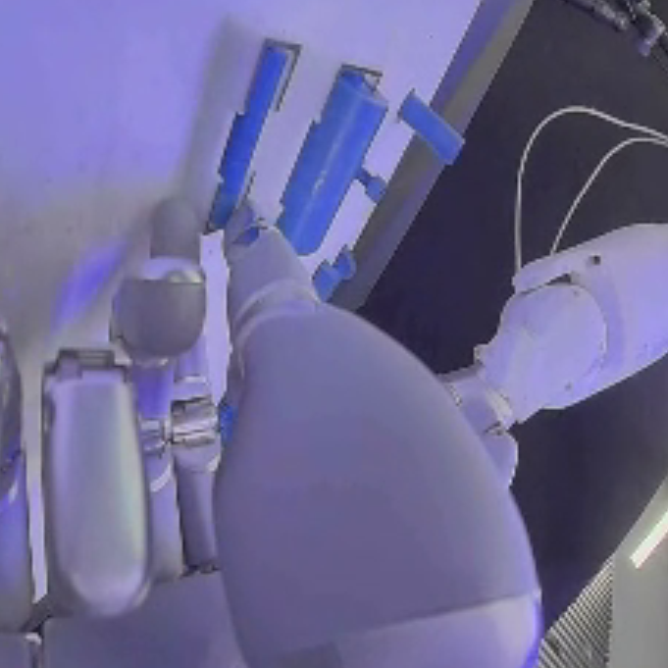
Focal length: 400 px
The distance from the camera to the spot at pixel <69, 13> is 55 millimetres.
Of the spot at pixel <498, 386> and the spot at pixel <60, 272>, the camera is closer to the spot at pixel <60, 272>.
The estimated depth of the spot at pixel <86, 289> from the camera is 103 millimetres.
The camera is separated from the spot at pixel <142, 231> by 111 millimetres.
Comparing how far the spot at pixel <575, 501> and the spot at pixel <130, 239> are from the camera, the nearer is the spot at pixel <130, 239>.
